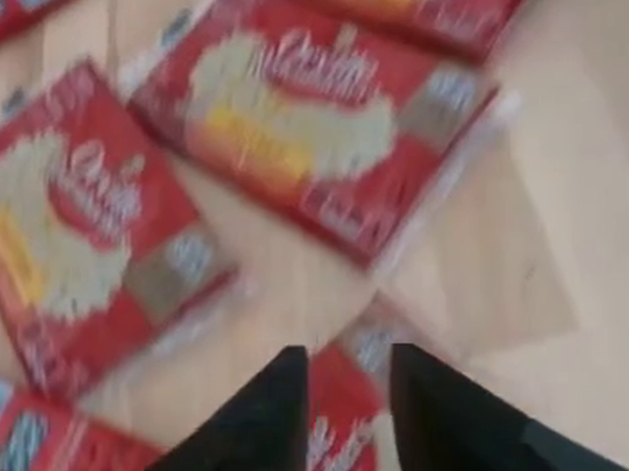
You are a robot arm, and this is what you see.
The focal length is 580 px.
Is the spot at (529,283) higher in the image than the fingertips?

Yes.

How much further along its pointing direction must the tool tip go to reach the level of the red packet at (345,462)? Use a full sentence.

Moving straight along its axis, the tool tip reaches the level of the red packet at (345,462) after 70 mm.

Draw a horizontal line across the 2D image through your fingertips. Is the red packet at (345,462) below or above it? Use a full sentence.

In the 2D image, the red packet at (345,462) is below the fingertips.

